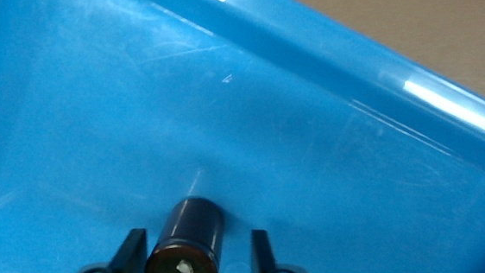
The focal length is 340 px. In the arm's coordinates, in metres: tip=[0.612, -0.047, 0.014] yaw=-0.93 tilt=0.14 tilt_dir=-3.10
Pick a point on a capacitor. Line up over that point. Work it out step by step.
Capacitor: at (189, 241)
Where the gripper would land: (197, 259)
Offset right in the picture ≈ 0.001 m
Offset up in the picture ≈ 0.024 m
Picture right, in the arm's axes = (cos(yaw), sin(yaw)) = (cos(-0.93), sin(-0.93)) = (0.598, -0.802)
Picture up, in the arm's axes = (-sin(yaw), cos(yaw)) = (0.802, 0.598)
Move = offset right × picture right + offset up × picture up = 0.001 × (0.598, -0.802) + 0.024 × (0.802, 0.598) = (0.020, 0.014) m
Target = tip + move = (0.612, -0.047) + (0.020, 0.014) = (0.632, -0.033) m
Length of the move = √(0.020² + 0.014²) = 0.024 m
Lined up before moving (within 0.02 m)? 0.024 ≥ 0.02, so no
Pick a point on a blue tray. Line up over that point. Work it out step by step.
Blue tray: at (69, 94)
Where the gripper would land: (197, 259)
Offset right in the picture ≈ -0.065 m
Offset up in the picture ≈ 0.080 m
Picture right, in the arm's axes = (cos(yaw), sin(yaw)) = (cos(-0.93), sin(-0.93)) = (0.598, -0.802)
Picture up, in the arm's axes = (-sin(yaw), cos(yaw)) = (0.802, 0.598)
Move = offset right × picture right + offset up × picture up = -0.065 × (0.598, -0.802) + 0.080 × (0.802, 0.598) = (0.025, 0.100) m
Target = tip + move = (0.612, -0.047) + (0.025, 0.100) = (0.637, 0.053) m
Length of the move = √(0.025² + 0.100²) = 0.103 m
Lined up before moving (within 0.02 m)? 0.103 ≥ 0.02, so no
